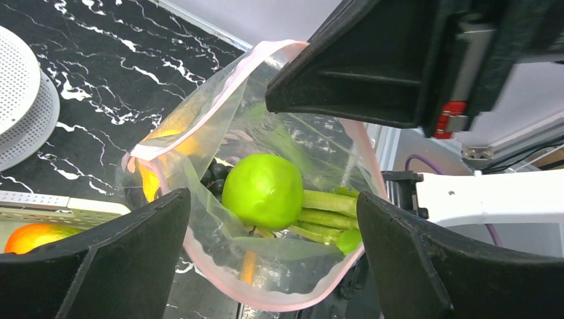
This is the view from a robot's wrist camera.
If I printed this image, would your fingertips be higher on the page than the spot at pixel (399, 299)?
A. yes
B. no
A. yes
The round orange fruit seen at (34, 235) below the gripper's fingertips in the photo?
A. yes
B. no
A. yes
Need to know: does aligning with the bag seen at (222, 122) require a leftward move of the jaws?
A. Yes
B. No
A. Yes
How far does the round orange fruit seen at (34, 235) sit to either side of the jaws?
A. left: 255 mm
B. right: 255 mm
A. left: 255 mm
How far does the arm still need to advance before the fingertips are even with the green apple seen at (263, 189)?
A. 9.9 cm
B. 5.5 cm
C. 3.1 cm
B. 5.5 cm
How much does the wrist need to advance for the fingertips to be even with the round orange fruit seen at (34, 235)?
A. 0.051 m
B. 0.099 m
A. 0.051 m
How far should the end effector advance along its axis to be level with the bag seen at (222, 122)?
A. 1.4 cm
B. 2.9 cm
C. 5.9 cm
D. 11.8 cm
B. 2.9 cm
